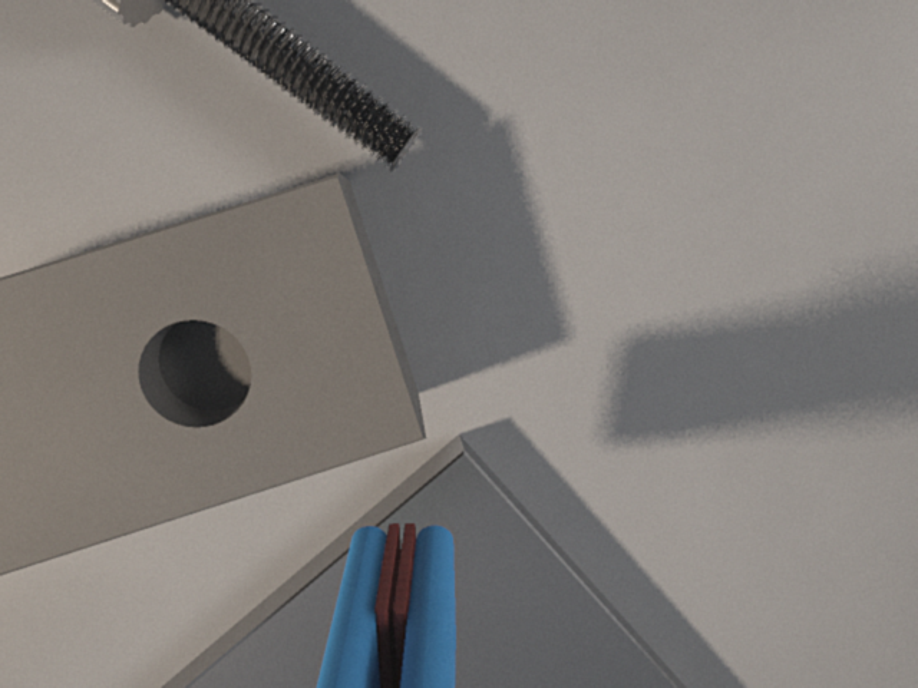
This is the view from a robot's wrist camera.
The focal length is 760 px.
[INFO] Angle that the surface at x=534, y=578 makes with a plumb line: 90°
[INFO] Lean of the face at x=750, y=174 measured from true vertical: 90°
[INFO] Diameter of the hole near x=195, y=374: 0.017 m
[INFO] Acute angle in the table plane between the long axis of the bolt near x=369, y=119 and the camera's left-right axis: 37°
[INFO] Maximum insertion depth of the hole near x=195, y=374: 0.011 m
